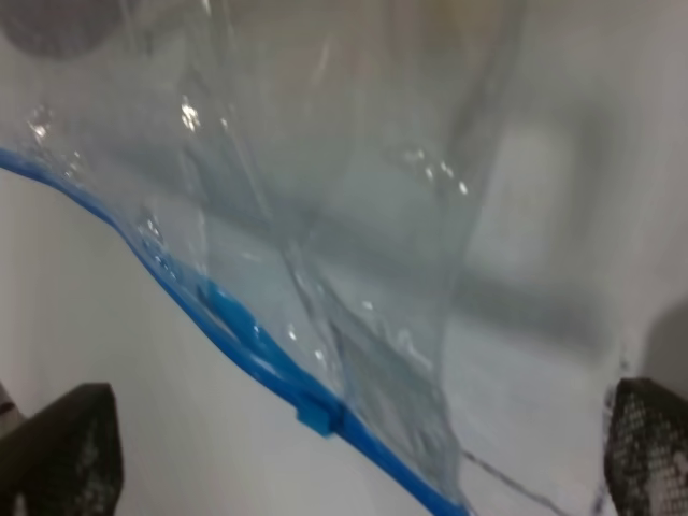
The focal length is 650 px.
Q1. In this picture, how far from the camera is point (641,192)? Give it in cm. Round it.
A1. Around 14 centimetres.

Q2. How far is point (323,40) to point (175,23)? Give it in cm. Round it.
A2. Somewhere around 9 centimetres.

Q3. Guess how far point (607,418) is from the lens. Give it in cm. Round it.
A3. Roughly 15 centimetres.

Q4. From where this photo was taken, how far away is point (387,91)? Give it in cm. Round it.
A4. Looks like 18 centimetres.

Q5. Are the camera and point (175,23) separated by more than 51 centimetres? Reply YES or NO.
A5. NO.

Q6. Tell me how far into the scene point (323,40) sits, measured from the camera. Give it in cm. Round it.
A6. I'd estimate 20 centimetres.

